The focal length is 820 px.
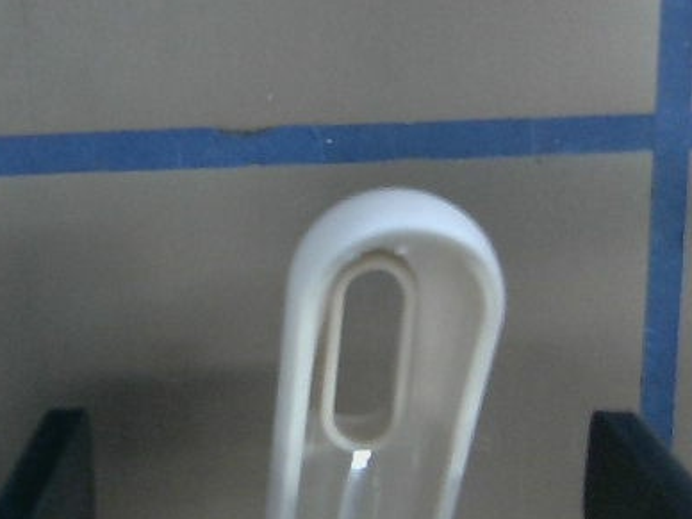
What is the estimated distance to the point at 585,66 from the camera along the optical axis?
0.208m

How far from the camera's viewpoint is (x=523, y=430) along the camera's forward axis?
8.80 inches

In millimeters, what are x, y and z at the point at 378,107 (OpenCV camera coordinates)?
(8, -37, 202)

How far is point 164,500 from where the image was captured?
0.699 ft

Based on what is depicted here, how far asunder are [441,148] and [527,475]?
90 mm

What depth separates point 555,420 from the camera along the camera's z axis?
8.83 inches

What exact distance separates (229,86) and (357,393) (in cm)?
8.4

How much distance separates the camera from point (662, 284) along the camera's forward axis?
0.221 metres

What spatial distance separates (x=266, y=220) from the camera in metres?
0.203

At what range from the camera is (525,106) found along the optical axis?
0.682ft

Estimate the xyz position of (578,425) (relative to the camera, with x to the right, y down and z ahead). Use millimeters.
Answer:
(61, 44, 225)

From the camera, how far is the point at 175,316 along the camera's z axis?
0.670 feet

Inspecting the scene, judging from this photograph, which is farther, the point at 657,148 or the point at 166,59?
the point at 657,148

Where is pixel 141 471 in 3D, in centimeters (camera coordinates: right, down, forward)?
(-5.3, 5.5, 21.1)

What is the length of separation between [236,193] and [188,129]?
0.064 ft

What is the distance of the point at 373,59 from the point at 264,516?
0.395 ft

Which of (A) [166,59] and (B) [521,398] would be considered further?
(B) [521,398]

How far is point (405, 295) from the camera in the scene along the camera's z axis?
0.209 meters

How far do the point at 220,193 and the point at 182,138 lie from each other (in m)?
0.016

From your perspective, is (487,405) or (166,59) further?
(487,405)

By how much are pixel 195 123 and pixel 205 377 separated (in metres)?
0.064
